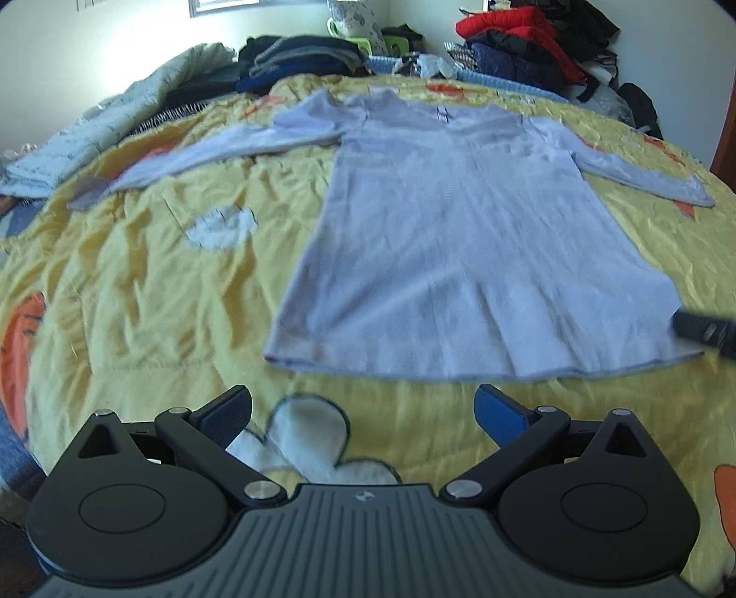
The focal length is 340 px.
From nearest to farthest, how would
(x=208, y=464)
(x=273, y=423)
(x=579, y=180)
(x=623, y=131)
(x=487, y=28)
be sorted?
(x=208, y=464) < (x=273, y=423) < (x=579, y=180) < (x=623, y=131) < (x=487, y=28)

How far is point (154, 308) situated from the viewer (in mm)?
211

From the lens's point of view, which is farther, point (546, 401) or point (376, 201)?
point (376, 201)

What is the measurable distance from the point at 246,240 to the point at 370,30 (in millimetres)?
2263

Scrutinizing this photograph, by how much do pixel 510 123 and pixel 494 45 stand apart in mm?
1316

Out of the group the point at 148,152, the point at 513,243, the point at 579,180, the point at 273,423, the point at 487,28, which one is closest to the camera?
the point at 273,423

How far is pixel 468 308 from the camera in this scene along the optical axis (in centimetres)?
20.5

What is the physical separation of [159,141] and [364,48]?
177.5 cm

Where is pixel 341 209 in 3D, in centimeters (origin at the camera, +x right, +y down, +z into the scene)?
(-1.8, -8.0, 27.7)

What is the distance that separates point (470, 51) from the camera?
4.340 feet

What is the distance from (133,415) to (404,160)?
338 mm

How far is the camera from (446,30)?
190.2cm

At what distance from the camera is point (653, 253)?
249mm

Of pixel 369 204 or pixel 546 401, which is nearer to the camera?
pixel 546 401

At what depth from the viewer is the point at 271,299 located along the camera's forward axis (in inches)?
8.50

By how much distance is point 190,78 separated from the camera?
0.802 meters

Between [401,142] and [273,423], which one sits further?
[401,142]

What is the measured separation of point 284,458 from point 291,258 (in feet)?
0.469

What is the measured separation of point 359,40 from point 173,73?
139.8 centimetres

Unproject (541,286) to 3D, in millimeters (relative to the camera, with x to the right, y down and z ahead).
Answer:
(124, -14, 217)

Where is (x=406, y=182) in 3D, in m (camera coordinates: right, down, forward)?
(0.041, -0.117, 0.309)

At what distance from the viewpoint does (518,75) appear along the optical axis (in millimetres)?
1214

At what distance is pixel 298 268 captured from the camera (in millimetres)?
217
